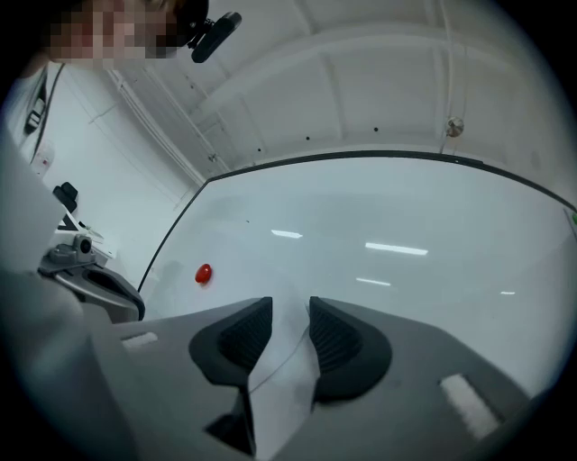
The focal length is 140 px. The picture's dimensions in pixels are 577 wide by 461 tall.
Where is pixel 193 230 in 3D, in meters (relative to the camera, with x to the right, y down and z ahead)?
(-0.206, 0.001, 0.260)

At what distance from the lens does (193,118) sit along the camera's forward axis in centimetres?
183.0

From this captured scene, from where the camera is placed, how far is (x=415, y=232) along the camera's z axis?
0.341 ft

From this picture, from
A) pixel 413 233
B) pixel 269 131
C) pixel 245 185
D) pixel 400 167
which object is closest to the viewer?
pixel 413 233

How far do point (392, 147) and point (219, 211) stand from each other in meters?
2.28

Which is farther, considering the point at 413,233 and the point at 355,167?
the point at 355,167

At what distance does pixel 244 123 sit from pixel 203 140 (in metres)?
0.82

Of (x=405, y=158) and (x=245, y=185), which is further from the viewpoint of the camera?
(x=245, y=185)

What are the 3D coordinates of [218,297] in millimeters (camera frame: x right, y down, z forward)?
(-85, 82, 145)

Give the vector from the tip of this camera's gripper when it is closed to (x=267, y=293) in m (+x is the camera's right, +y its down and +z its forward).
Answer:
(-0.014, 0.011, 0.022)

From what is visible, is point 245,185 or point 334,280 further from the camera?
point 245,185

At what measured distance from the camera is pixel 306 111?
1.63 meters

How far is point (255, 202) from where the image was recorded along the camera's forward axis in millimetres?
223

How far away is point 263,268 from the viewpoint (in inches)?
5.75

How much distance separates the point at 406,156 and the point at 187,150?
326.2cm

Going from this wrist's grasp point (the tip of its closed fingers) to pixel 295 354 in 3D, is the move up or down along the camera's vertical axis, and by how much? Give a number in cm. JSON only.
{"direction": "down", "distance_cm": 4.8}

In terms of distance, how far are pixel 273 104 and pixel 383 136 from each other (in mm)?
1730

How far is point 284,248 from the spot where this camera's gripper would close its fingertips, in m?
0.06

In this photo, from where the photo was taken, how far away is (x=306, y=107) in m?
1.58

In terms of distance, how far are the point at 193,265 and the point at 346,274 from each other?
228mm

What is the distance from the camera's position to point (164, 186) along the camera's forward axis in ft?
6.81

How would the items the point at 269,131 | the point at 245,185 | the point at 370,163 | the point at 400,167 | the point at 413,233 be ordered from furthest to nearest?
the point at 269,131
the point at 245,185
the point at 370,163
the point at 400,167
the point at 413,233

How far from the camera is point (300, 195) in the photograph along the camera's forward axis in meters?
0.19

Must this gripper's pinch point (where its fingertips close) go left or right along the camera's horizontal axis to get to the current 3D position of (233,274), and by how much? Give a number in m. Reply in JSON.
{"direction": "left", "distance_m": 0.062}

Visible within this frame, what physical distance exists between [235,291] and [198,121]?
328.1 cm

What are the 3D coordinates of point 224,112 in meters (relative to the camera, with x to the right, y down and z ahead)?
(-1.208, -2.213, 1.928)

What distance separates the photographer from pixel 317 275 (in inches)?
4.74
